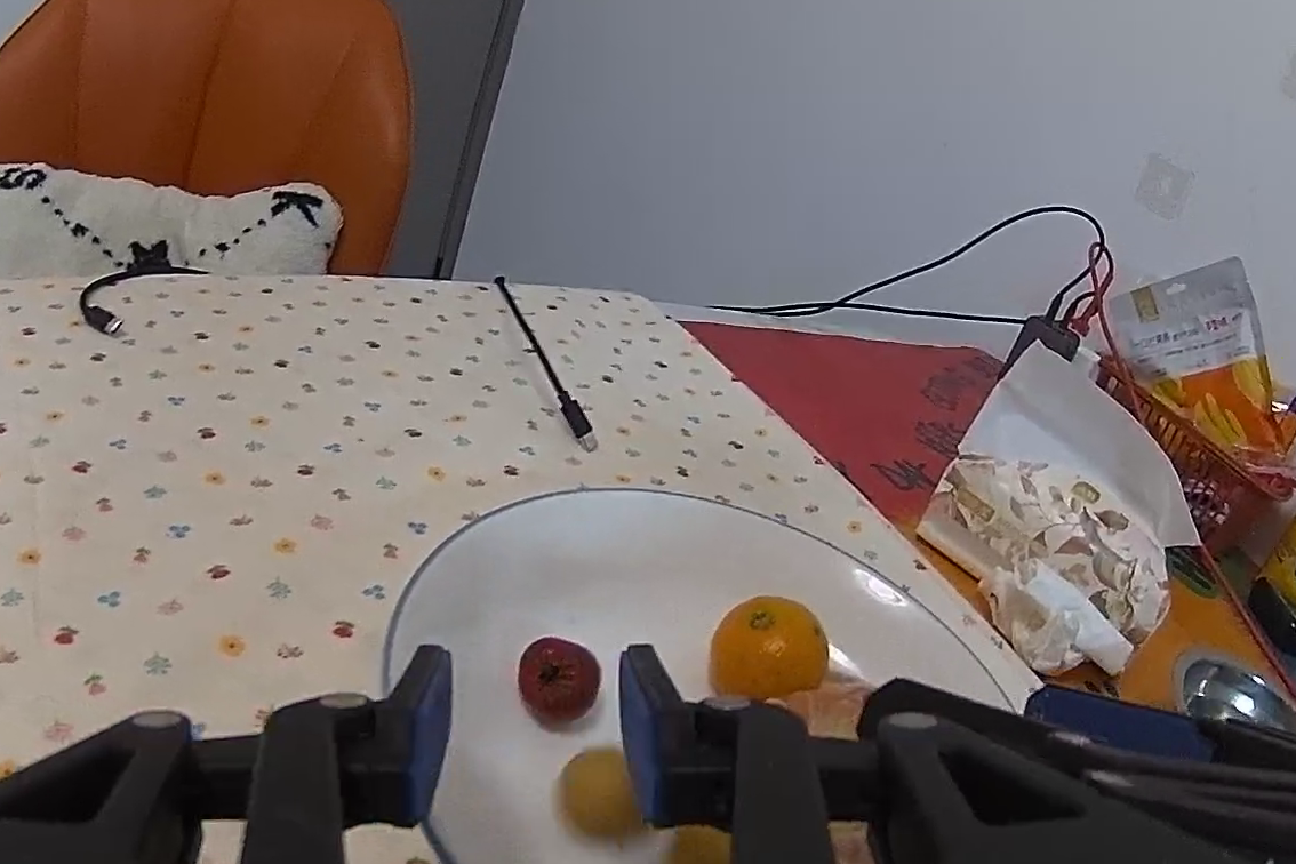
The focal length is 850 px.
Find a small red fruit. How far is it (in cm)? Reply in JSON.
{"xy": [559, 679], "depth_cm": 23.7}
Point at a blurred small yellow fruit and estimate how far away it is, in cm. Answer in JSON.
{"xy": [599, 793], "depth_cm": 21.5}
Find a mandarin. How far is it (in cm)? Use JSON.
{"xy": [768, 645], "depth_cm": 25.4}
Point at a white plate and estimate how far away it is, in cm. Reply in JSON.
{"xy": [505, 570], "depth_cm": 26.5}
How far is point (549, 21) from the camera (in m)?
1.543
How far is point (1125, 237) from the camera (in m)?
0.692
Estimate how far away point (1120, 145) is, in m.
0.680
